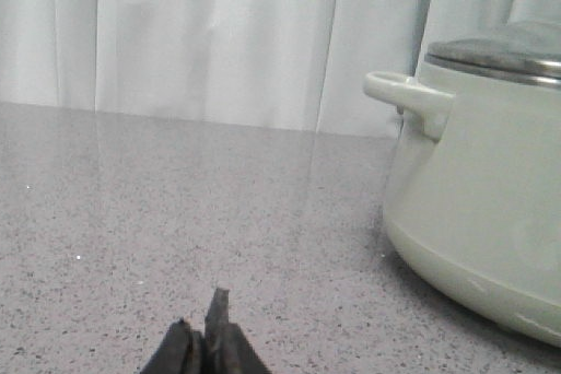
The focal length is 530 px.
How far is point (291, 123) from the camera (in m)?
0.771
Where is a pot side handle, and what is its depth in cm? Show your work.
Location: (399, 90)
Endpoints: (364, 82), (446, 118)
Size in pixels = sqrt((446 - 364)^2 + (118 - 82)^2) = 90 px
Physical size: about 5.1 cm
Depth = focal length * physical size / size in pixels = 530 * 5.1 / 90 = 30.0 cm
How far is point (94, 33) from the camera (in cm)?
74.8
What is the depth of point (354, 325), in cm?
29.9
